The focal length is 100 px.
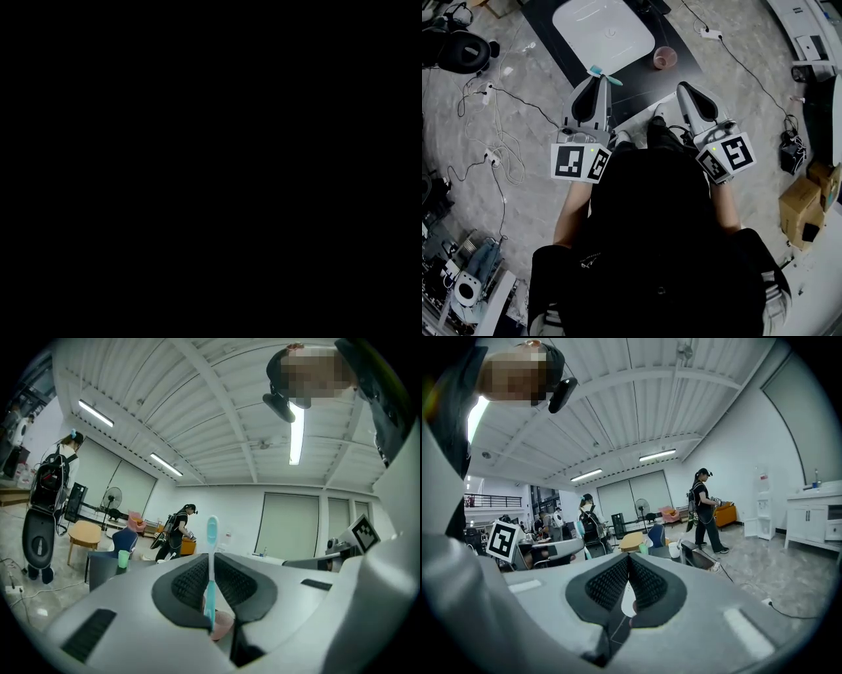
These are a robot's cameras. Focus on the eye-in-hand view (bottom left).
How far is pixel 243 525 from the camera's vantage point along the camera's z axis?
279.9 centimetres

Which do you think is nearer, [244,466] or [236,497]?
[244,466]

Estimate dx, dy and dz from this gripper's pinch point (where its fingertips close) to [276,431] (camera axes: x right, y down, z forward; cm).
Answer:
(113.5, -132.6, 116.1)

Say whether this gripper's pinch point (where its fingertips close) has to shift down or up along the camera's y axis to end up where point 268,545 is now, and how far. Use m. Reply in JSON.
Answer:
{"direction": "down", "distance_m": 1.011}

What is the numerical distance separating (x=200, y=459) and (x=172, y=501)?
2.812 metres

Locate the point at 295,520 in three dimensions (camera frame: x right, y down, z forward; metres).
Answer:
(2.259, 0.397, 2.148)

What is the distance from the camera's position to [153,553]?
2.369 m

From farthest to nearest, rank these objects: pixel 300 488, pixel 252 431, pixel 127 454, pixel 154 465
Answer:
pixel 154 465 → pixel 127 454 → pixel 300 488 → pixel 252 431

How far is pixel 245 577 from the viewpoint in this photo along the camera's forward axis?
66mm

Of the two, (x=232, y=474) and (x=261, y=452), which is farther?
(x=232, y=474)

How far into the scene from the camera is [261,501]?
274.9 centimetres

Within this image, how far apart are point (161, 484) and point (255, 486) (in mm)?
3845

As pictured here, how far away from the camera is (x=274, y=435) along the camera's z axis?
53.52 inches

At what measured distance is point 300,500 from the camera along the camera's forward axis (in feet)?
7.206

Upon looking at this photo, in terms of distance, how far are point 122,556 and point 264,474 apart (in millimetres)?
3148

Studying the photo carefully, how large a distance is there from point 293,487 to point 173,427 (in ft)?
11.445

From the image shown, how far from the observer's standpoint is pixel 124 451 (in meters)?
2.734

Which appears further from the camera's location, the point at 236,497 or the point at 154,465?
the point at 154,465

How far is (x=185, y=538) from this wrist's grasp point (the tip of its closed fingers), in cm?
315.0

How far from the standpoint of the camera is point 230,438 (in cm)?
176.7

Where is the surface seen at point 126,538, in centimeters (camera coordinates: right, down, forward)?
(-104.3, 41.9, 99.7)

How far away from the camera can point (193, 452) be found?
246.6cm

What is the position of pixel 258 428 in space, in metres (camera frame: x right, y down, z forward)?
(0.835, -1.338, 1.354)

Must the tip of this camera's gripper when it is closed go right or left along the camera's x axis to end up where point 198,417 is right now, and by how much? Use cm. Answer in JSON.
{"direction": "left", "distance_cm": 20.9}

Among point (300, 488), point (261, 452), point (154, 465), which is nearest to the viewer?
point (261, 452)

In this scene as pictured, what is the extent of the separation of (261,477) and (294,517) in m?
1.454

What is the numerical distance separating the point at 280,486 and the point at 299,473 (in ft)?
2.344
